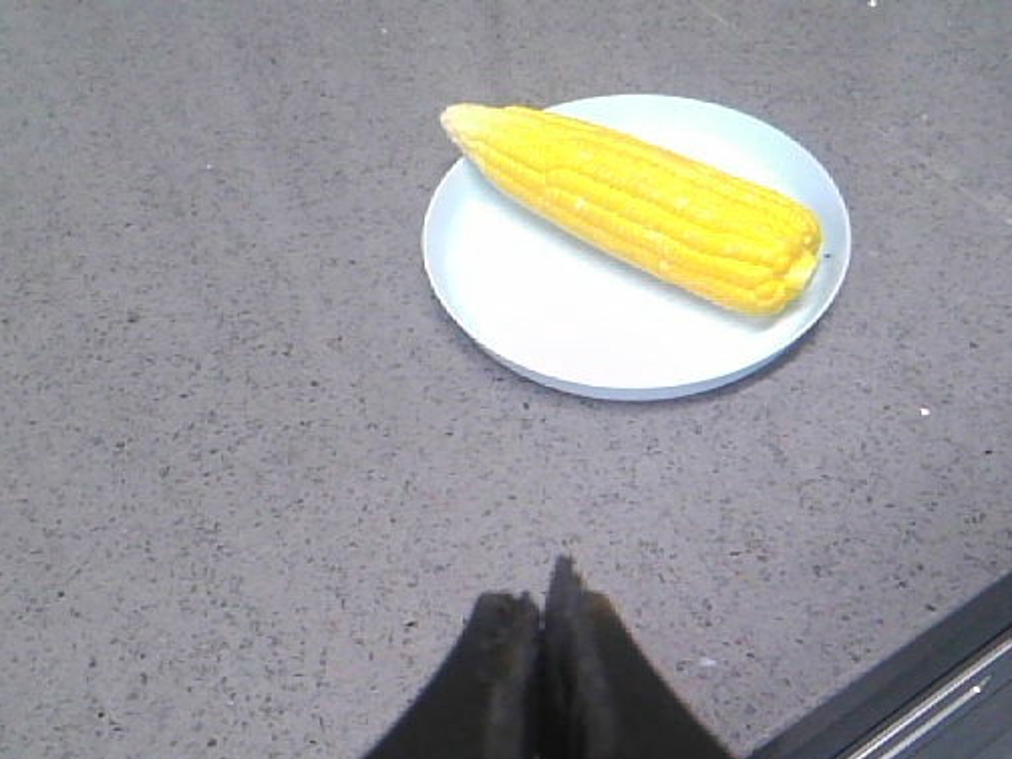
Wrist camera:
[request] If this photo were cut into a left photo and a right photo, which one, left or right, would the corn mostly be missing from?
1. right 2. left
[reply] 2
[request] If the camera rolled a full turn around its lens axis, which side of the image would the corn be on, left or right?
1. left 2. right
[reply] 2
